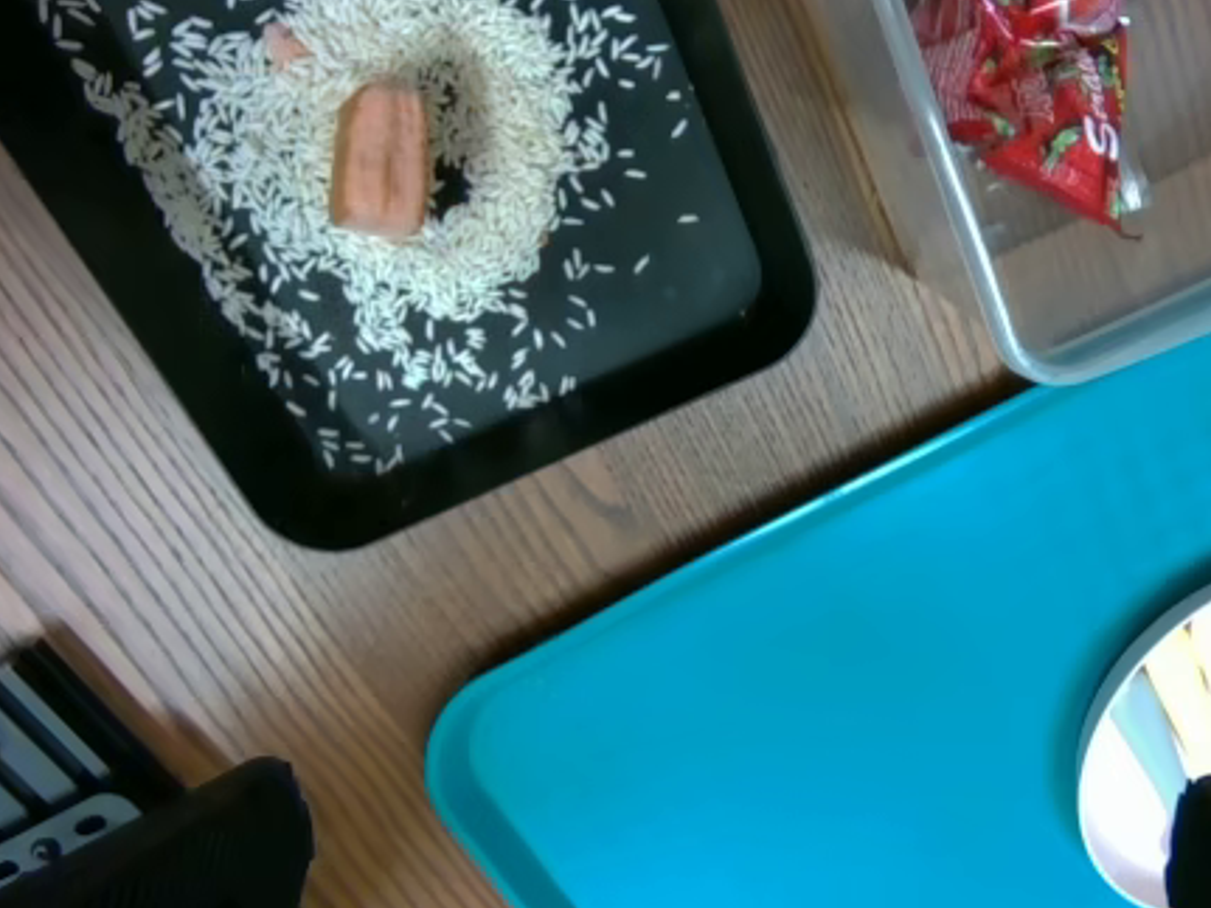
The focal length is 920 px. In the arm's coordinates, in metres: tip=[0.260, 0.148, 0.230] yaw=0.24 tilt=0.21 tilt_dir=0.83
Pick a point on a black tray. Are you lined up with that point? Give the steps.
Black tray: pixel (672, 347)
Spot straight below the gripper: (623, 357)
Offset right in the picture: about 0.017 m
Offset up in the picture: about 0.003 m
Picture right, in the arm's axes = (cos(yaw), sin(yaw)) = (cos(0.24), sin(0.24)) = (0.971, 0.238)
Picture up, in the arm's axes = (-sin(yaw), cos(yaw)) = (-0.238, 0.971)
Move = offset right * picture right + offset up * picture up = 0.017 * (0.971, 0.238) + 0.003 * (-0.238, 0.971) = (0.016, 0.007) m
Target = tip + move = (0.260, 0.148) + (0.016, 0.007) = (0.276, 0.155) m
Length of the move = sqrt(0.016^2 + 0.007^2) = 0.017 m
Lined up (within 0.02 m)? 0.017 < 0.02, so yes
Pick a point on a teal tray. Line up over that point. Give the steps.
Teal tray: pixel (754, 780)
Spot straight below the gripper: (623, 357)
Offset right in the picture: about 0.049 m
Offset up in the picture: about -0.182 m
Picture right, in the arm's axes = (cos(yaw), sin(yaw)) = (cos(0.24), sin(0.24)) = (0.971, 0.238)
Picture up, in the arm's axes = (-sin(yaw), cos(yaw)) = (-0.238, 0.971)
Move = offset right * picture right + offset up * picture up = 0.049 * (0.971, 0.238) + (-0.182) * (-0.238, 0.971) = (0.091, -0.165) m
Target = tip + move = (0.260, 0.148) + (0.091, -0.165) = (0.351, -0.017) m
Length of the move = sqrt(0.091^2 + (-0.165)^2) = 0.188 m
Lined up before the move (within 0.02 m)? 0.188 >= 0.02, so no
